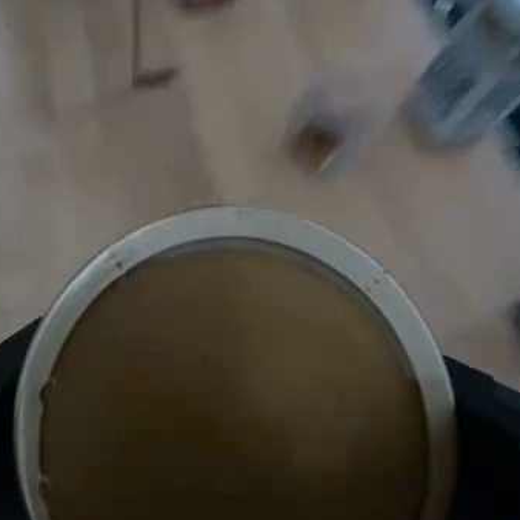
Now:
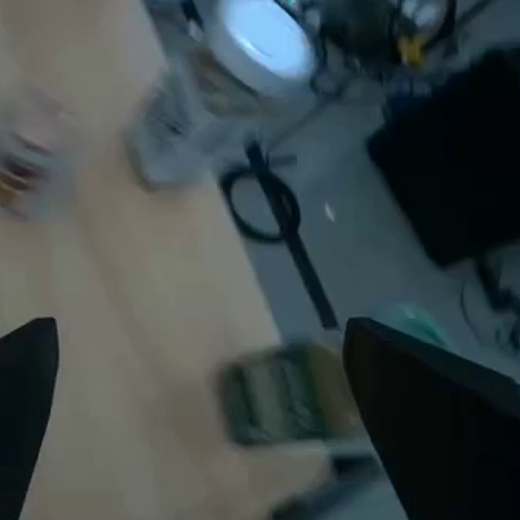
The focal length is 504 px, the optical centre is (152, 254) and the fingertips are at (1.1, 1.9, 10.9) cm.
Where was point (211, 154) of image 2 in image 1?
[503, 108]
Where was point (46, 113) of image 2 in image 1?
[349, 84]
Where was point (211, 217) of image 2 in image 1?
[499, 172]
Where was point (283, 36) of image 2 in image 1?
out of view
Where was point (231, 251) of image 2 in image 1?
[518, 201]
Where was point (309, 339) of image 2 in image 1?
out of view
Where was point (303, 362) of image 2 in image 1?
out of view
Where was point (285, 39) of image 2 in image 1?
out of view
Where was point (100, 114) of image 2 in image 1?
[384, 91]
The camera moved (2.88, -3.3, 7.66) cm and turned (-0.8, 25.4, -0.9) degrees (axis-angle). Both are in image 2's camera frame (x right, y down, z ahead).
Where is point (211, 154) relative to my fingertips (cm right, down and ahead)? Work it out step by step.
Same point in image 1: (503, 108)
Lens distortion: small, but the point shifts too little to triangulate reliably
Depth by eye ≈ 26.3 cm
Right of the camera = (x - centre x) * depth / focal length = (211 - 152) * 26.3 / 504 = 3.1 cm
Down from the camera = (y - centre y) * depth / focal length = (154 - 254) * 26.3 / 504 = -5.2 cm
Offset = (right, down, depth) - fingertips = (3.1, -5.2, 26.3) - (1.1, 1.9, 10.9) = (2.0, -7.1, 15.4) cm
Between the fingers? no
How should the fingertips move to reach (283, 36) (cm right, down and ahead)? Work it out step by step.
Same point in image 1: out of view, so can't triangulate
Depth by eye ≈ 22.0 cm
Right of the camera = (x - centre x) * depth / focal length = (283 - 152) * 22.0 / 504 = 5.7 cm
Down from the camera = (y - centre y) * depth / focal length = (36 - 254) * 22.0 / 504 = -9.5 cm
Offset = (right, down, depth) - fingertips = (5.7, -9.5, 22.0) - (1.1, 1.9, 10.9) = (4.6, -11.4, 11.1) cm
Between the fingers? no
